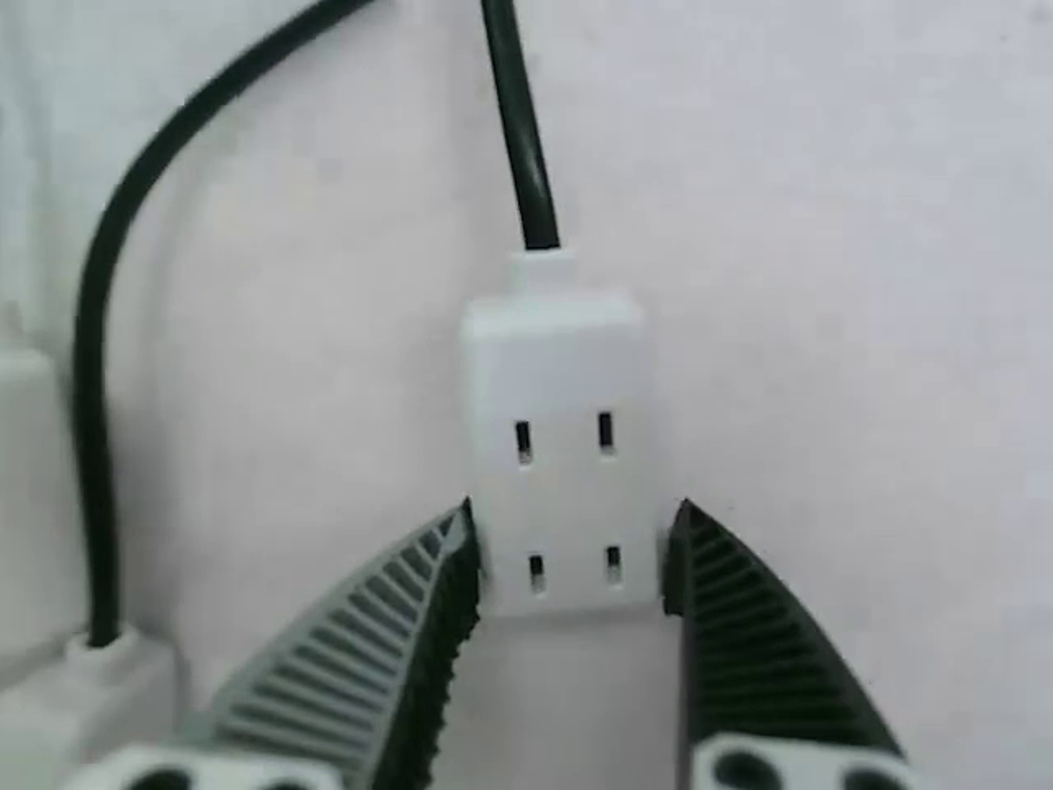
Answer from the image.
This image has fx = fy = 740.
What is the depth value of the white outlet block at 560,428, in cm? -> 11.2cm.
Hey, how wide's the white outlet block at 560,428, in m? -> I'd estimate 0.027m.
